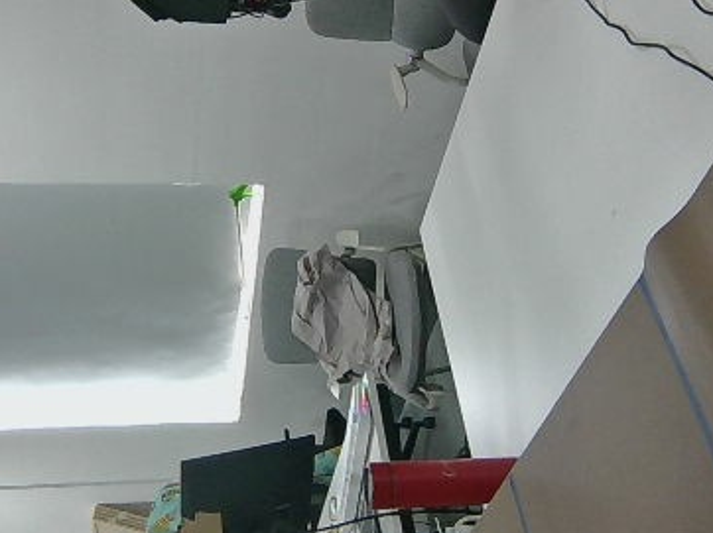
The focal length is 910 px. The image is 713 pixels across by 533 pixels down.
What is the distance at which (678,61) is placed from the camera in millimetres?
923

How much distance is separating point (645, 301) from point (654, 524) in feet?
0.616

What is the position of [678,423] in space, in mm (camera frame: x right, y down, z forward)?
(260, 126, 764)

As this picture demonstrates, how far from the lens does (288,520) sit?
226.7 cm

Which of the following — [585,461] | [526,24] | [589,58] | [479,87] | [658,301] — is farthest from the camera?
[479,87]

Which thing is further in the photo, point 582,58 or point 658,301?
point 582,58

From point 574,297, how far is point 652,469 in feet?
1.275

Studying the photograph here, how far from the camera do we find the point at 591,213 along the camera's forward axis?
112.3cm

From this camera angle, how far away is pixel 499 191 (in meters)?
1.411

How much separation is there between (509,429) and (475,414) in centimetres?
15.0

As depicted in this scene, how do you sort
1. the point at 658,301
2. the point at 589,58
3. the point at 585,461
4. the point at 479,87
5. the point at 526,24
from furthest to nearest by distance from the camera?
the point at 479,87
the point at 526,24
the point at 589,58
the point at 585,461
the point at 658,301

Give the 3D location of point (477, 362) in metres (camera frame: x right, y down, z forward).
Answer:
(0.198, 0.157, 1.531)

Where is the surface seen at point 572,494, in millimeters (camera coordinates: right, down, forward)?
(218, 230, 961)

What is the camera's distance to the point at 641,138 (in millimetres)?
1003

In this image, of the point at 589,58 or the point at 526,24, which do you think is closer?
the point at 589,58

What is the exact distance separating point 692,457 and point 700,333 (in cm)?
10.0

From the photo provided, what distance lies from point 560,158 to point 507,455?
18.60 inches

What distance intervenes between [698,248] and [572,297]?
0.459 meters

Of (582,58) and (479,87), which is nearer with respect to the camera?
(582,58)

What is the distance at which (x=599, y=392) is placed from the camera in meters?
0.895

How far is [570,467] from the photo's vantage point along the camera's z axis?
0.964m

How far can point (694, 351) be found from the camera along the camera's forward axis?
0.736m

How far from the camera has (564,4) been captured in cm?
117.3
